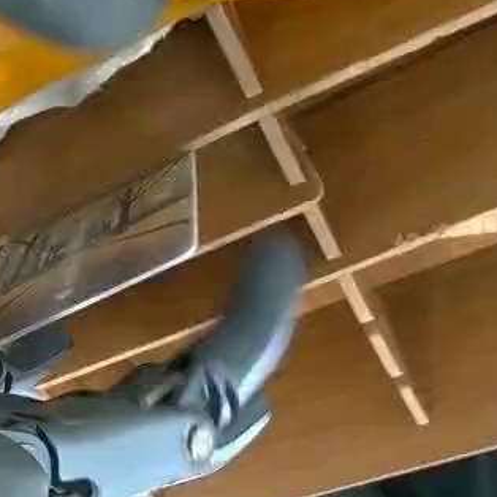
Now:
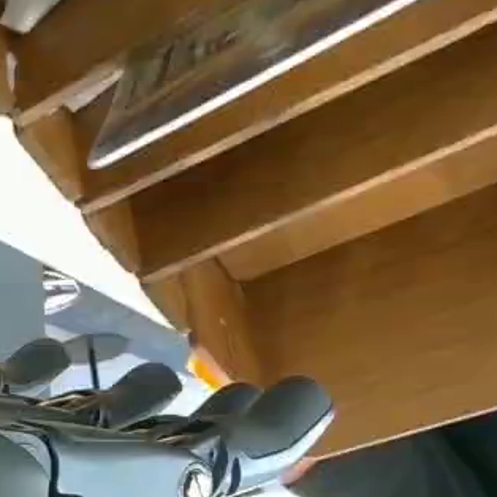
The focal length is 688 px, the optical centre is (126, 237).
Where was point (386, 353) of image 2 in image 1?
[261, 438]
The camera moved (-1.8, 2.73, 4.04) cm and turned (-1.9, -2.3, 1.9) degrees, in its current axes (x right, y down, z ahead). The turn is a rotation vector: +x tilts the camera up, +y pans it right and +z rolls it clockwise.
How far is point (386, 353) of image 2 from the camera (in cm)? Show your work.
Match in image 1: (261, 438)
Lens distortion: small
Corrected for the turn = (261, 438) rotated by (1.9, 2.3, -1.9) degrees = (295, 410)
Disparity in x = 295 - 386 = -91 px
Pixels from centre = 295 - 126 = 169 px
Depth = (focal length * move right - pixels from centre * move ahead) / disparity = (688 * (-1.8) - 169 * 4.04) / (-91) = (-1238.4 - 682.76) / (-91) = -1921.16 / (-91) = 21.1 cm
